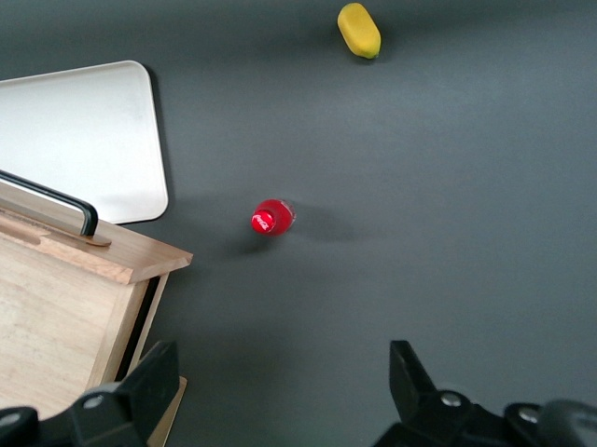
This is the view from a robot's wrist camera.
Prompt: distance camera the spot at pixel (329, 287)
Give it in metres. No need to be exact. Answer in JSON.
Response: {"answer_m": 0.62}

Prompt: Would you say the spot at pixel (242, 23) sits under 0.2 m away from the camera? Answer in JSON.
Response: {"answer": false}

Prompt: What is the depth value of the spot at pixel (522, 25), in metres? No need to be exact. Answer in JSON.
Response: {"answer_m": 0.57}

Prompt: Which object has the greater depth, the spot at pixel (120, 322) or the spot at pixel (34, 150)? Answer in JSON.
Response: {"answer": "spot at pixel (34, 150)"}

Prompt: Tell me how far into the scene the spot at pixel (15, 277) sits, measured from the camera. Give it in metres. No need to be exact. Answer in JSON.
Response: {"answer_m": 0.36}

Prompt: What is the distance between the camera and the spot at pixel (153, 299), in metres? No need to be exact. Answer in JSON.
Response: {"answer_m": 0.36}

Prompt: I need the actual distance from the spot at pixel (34, 150) to the spot at pixel (15, 277), not the on-screen one. Give it in metres. No need to be exact. Answer in JSON.
Response: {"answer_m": 0.38}

Prompt: what's the real distance the spot at pixel (120, 322) to the spot at pixel (522, 25)
Give it in metres. No need to be exact. Answer in JSON.
Response: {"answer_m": 0.71}

